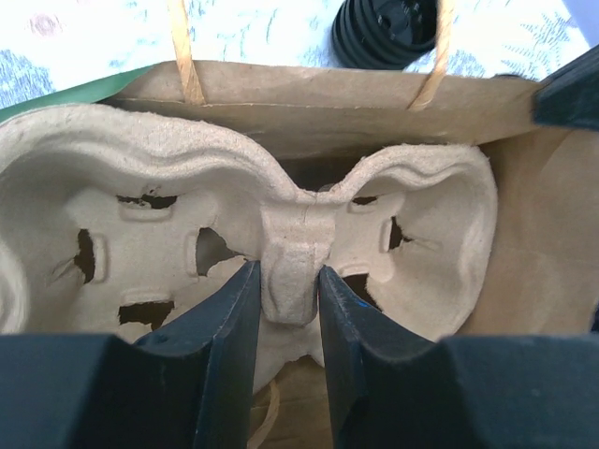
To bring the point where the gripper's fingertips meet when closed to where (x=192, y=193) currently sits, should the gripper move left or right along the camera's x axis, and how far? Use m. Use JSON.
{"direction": "left", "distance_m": 0.040}

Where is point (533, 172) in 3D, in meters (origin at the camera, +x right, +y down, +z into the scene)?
(0.101, -0.023, 0.152)

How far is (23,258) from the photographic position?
117 millimetres

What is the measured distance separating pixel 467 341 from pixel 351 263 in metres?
0.14

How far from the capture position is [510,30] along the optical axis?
44.0 cm

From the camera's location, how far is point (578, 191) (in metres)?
0.14

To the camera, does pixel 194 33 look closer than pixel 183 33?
No

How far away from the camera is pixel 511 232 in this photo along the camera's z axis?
0.525 ft

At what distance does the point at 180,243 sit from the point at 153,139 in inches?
2.41

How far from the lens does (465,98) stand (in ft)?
0.42

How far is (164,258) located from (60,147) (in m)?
0.06

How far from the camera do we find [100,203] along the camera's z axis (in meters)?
0.14

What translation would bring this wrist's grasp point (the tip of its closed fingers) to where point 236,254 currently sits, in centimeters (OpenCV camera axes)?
(-2.4, -0.6, 1.8)

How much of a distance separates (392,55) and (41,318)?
32.9 cm

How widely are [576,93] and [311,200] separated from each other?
0.10 meters

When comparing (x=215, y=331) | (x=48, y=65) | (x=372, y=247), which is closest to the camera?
(x=215, y=331)

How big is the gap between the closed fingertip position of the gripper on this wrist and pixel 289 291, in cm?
1.3

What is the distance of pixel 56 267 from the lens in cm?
13.2

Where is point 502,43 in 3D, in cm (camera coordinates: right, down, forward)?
(25.4, -22.3, 43.8)

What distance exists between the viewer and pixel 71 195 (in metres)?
0.13

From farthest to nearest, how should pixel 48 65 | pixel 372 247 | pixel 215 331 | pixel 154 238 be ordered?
pixel 48 65 > pixel 372 247 > pixel 154 238 > pixel 215 331

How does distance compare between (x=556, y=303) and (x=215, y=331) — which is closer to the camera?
(x=215, y=331)

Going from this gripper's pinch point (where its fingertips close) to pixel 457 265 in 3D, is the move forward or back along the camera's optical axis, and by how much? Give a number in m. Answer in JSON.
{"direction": "forward", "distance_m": 0.020}

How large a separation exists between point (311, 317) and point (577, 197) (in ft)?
0.36

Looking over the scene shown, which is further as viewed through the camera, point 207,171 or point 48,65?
point 48,65

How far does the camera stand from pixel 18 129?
0.10 m

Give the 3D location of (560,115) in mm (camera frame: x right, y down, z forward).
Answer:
(94, -40, 128)
